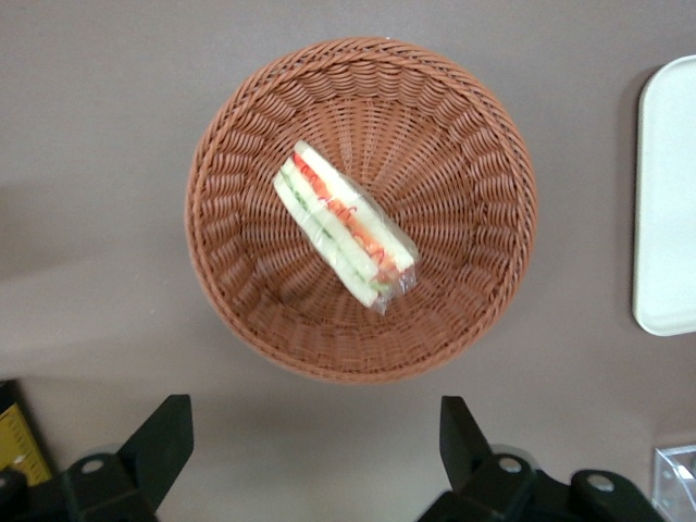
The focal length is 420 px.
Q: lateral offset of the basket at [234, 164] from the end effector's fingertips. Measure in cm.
Roughly 8.5 centimetres left.
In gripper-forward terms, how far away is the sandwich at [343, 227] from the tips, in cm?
About 15.4 centimetres, forward only.
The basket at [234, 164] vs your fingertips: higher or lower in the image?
The basket at [234, 164] is higher in the image.
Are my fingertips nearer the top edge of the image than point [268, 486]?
Yep.
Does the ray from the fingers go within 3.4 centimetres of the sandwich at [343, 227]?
Nope.
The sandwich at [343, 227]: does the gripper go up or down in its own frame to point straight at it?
Shift up.
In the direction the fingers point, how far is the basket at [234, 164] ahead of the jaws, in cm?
Roughly 21.4 centimetres ahead of the tips.
